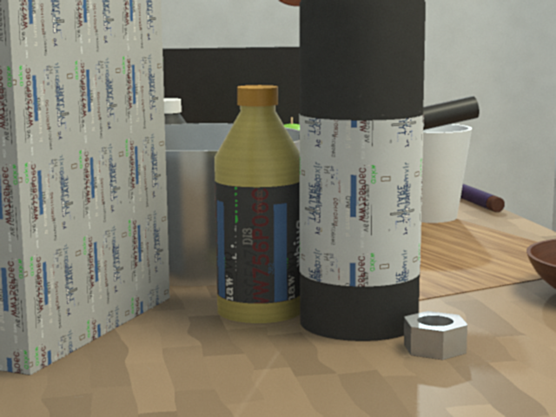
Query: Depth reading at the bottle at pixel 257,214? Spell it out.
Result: Seventy-three centimetres.
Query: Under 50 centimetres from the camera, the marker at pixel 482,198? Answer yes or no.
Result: No.
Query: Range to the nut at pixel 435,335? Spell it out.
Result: Sixty-six centimetres.
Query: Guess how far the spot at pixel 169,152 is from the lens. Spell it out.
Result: Eighty-two centimetres.
